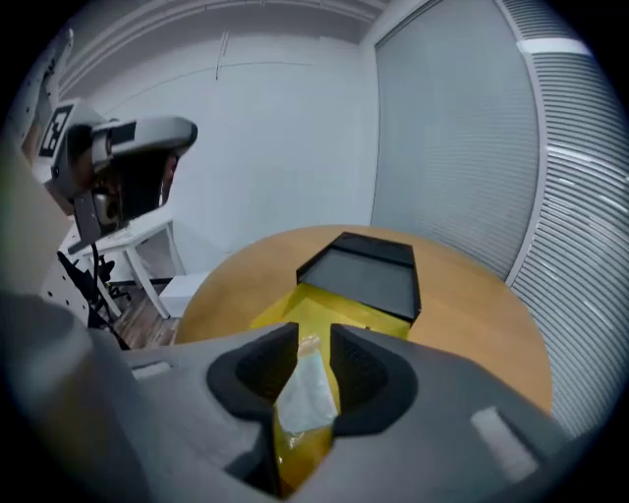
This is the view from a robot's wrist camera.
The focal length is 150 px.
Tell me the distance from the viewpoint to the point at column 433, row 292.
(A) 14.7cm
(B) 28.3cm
B
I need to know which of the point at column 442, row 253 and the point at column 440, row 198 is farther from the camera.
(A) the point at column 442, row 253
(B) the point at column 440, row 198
B
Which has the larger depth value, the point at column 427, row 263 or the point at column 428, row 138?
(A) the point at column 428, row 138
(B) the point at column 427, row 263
A
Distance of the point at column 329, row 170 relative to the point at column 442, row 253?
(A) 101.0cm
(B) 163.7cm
A
